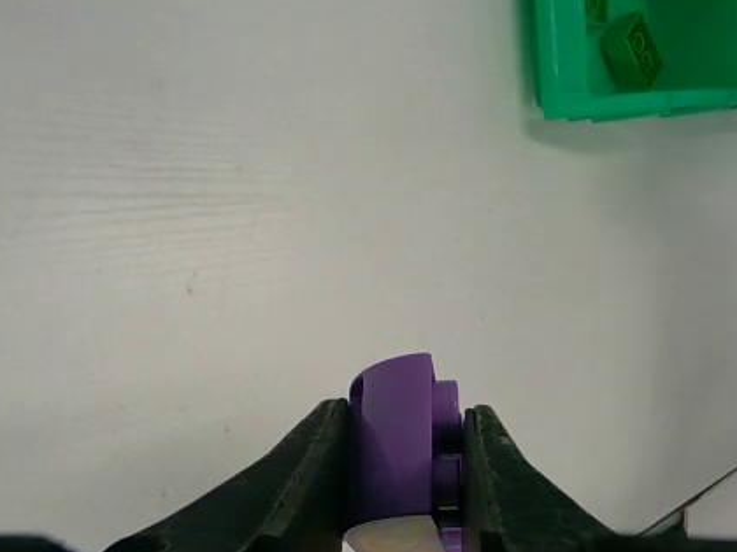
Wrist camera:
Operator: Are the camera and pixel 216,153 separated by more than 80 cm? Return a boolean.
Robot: False
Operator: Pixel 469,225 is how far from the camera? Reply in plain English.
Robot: About 41.8 cm from the camera.
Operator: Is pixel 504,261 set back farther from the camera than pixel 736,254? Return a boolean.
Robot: False
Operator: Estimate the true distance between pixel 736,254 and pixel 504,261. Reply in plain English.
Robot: I get 35.6 cm.
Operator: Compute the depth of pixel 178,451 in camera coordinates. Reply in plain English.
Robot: Estimated at 30.5 cm.
